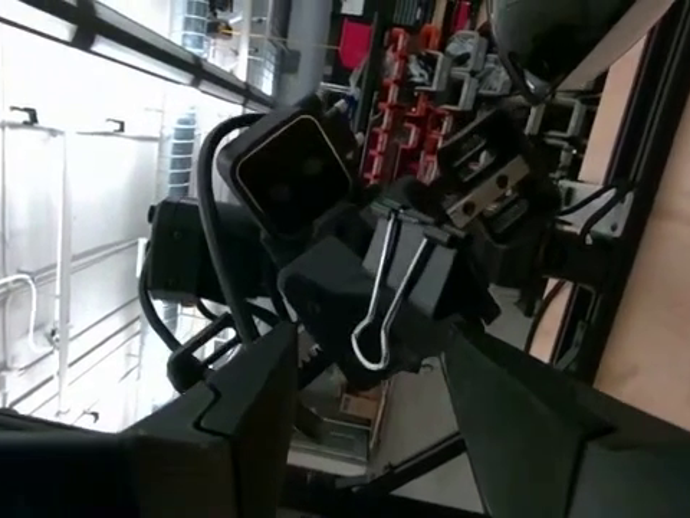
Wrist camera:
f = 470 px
Measured in 3D, the distance from the surface at <89, 135> to the surface at <357, 53> is 2.08 metres.
The straight-line distance between the surface at <427, 58> and the surface at <332, 353> is 2.04 metres.
Of the surface at <127, 369> and the surface at <467, 150>, the shallower in depth is the surface at <467, 150>.
